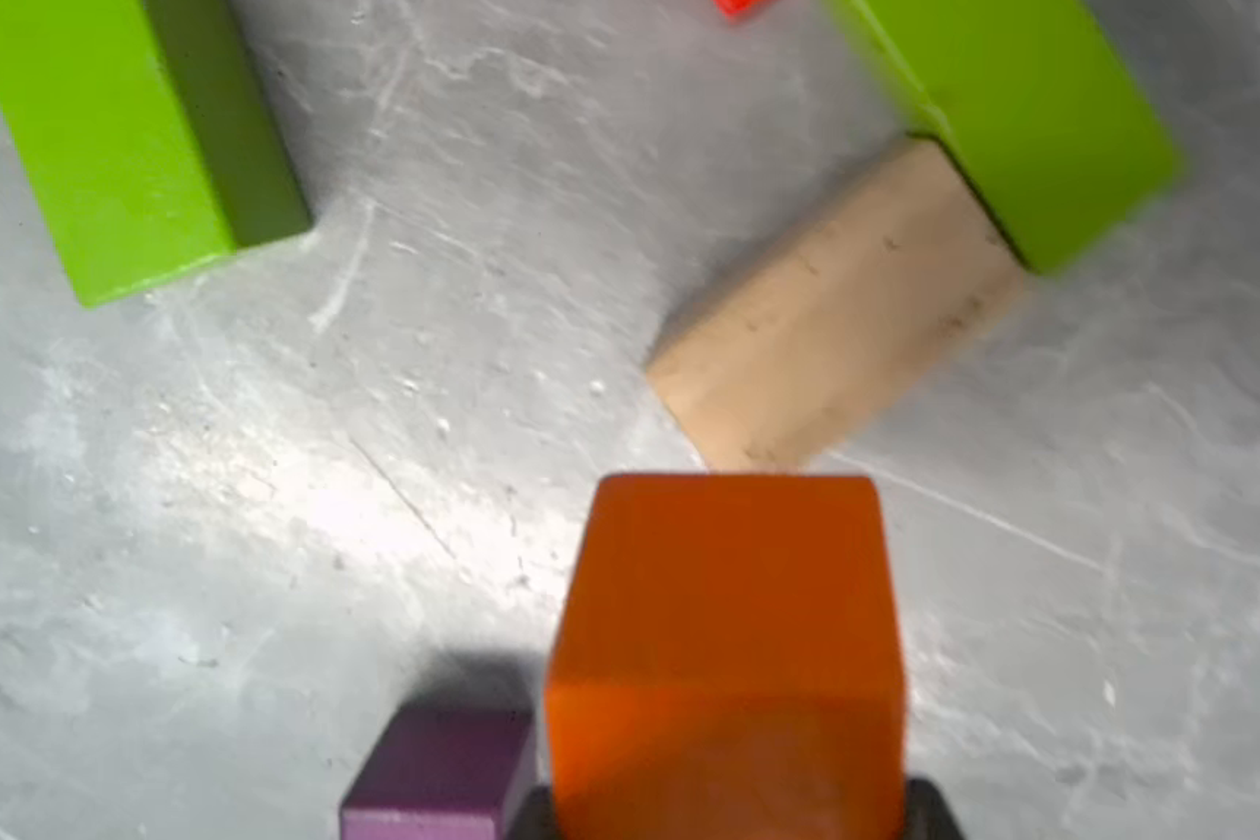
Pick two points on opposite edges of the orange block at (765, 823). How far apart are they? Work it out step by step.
True span ≈ 2.8 cm
Edges: (560, 820), (899, 825)
Span in pixels = √((899 − 560)² + (825 − 820)²) = 339 px
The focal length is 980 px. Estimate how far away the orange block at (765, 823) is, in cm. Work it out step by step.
Depth = focal length × true span / span in pixels = 980 × 2.8 / 339 = 8.1 cm
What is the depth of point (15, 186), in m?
0.20
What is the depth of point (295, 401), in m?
0.20
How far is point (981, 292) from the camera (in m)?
0.16
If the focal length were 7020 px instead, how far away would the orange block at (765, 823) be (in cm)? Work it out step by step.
Depth = focal length × true span / span in pixels = 7020 × 2.8 / 339 = 58.0 cm
